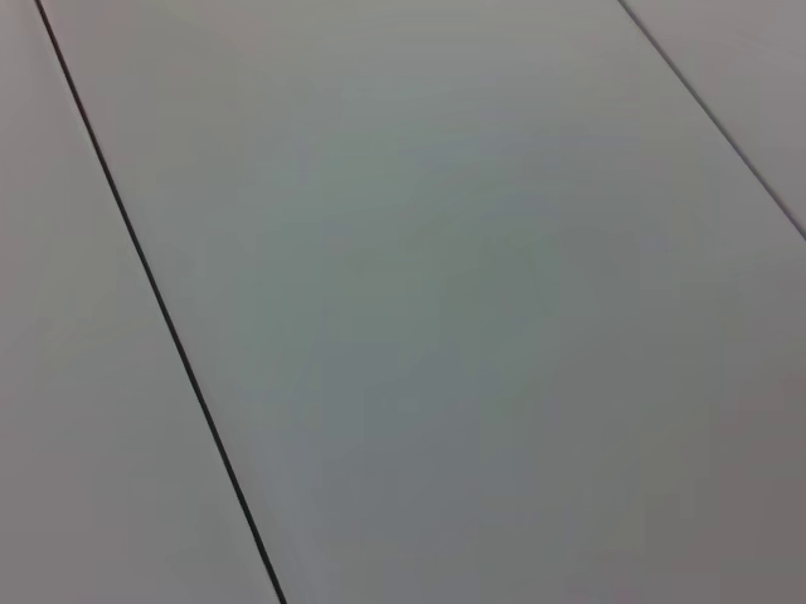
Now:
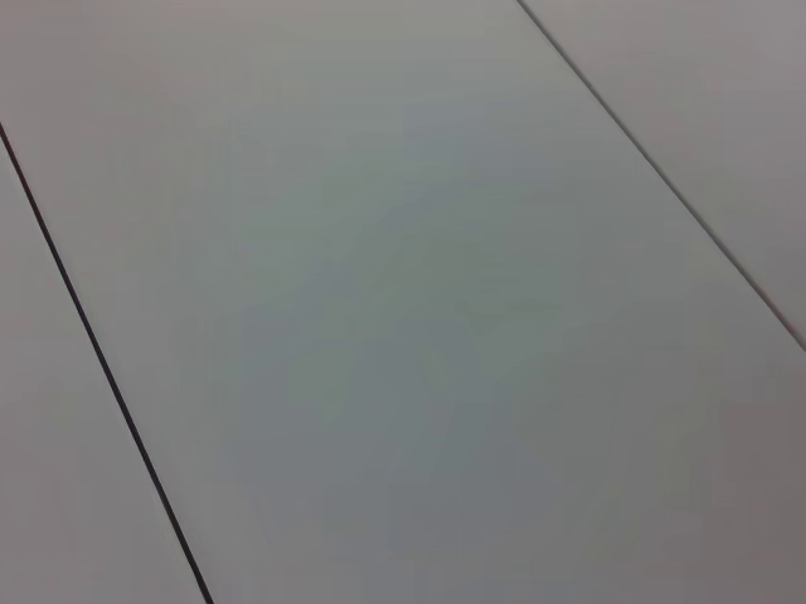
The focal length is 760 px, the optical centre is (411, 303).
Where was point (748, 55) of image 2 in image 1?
out of view
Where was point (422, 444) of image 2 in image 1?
[479, 412]
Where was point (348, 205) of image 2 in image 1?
[410, 170]
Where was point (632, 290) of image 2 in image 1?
[701, 265]
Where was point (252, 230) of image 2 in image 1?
[314, 192]
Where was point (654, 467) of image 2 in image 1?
[717, 446]
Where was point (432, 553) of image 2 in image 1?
[486, 520]
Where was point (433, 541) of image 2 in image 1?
[488, 509]
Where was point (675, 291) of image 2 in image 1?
[746, 268]
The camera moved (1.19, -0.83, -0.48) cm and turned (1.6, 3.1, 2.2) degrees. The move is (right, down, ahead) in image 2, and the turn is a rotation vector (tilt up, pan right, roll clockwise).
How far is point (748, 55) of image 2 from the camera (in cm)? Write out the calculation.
Same point in image 1: out of view, so can't triangulate
Depth by eye: about 62.1 cm
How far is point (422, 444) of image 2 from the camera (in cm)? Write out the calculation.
Same point in image 1: (479, 412)
Lens distortion: small
Corrected for the turn = (479, 412) rotated by (-1.6, -3.1, -2.2) degrees = (442, 431)
Disparity in x = 442 - 422 = 20 px
Pixels from centre = 442 - 411 = 31 px
Depth = (focal length * move right - pixels from centre * move ahead) / disparity = (760 * 1.19 - 31 * (-0.48)) / 20 = (904.4 - (-14.88)) / 20 = 919.28 / 20 = 46.0 cm
